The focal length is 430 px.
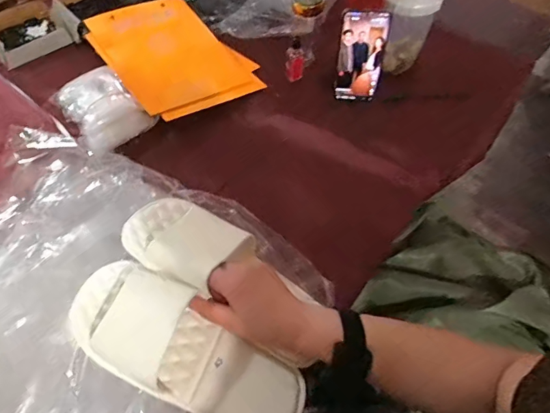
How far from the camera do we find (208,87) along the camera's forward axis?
2.564 feet

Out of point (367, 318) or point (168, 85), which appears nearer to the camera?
point (367, 318)

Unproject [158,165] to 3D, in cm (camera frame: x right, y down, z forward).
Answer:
(-20.5, -7.1, 73.4)

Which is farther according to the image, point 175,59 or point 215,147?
point 175,59

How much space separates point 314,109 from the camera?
94.5 centimetres

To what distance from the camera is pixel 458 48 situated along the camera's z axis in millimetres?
1175

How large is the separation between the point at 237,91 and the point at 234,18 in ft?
0.86

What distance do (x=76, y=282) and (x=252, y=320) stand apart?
0.758ft

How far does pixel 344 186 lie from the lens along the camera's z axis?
0.71 metres

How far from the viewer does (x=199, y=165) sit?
2.424ft

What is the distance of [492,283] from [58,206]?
41.58 inches

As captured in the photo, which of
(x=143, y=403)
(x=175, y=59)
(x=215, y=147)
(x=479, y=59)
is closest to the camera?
(x=143, y=403)

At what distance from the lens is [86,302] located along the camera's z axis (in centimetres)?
49.9

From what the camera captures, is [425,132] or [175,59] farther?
[425,132]

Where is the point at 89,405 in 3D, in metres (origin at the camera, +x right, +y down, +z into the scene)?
(-0.202, 0.214, 0.470)

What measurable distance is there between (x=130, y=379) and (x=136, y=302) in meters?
0.08

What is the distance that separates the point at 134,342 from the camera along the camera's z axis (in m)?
0.47

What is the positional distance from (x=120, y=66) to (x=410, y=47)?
54.0 centimetres

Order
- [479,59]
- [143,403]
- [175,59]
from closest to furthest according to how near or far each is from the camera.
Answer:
1. [143,403]
2. [175,59]
3. [479,59]

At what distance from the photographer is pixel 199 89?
2.548ft

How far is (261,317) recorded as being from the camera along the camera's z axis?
47.3 centimetres

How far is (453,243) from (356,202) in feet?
2.15

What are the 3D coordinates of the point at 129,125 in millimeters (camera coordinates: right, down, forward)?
(-245, -135, 689)
